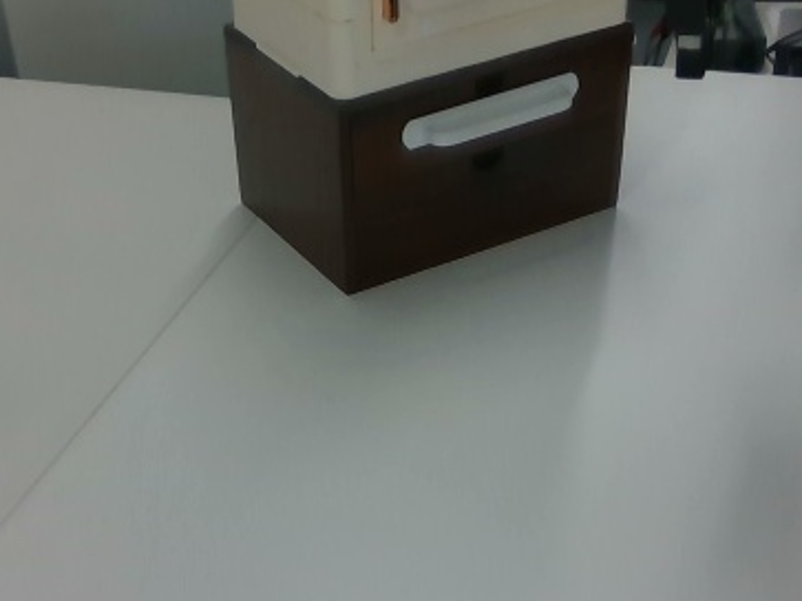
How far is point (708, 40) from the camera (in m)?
1.020
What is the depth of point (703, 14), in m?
0.981
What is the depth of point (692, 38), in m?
1.022
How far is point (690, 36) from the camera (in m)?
1.017
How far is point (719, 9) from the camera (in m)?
1.030
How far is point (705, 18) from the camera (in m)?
0.984
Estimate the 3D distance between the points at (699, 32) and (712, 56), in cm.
4.4
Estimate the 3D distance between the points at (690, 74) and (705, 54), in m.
0.019
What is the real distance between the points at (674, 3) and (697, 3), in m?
0.016
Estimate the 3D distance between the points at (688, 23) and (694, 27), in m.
0.012
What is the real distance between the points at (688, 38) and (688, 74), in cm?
3.1
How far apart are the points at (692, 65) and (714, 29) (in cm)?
3.7
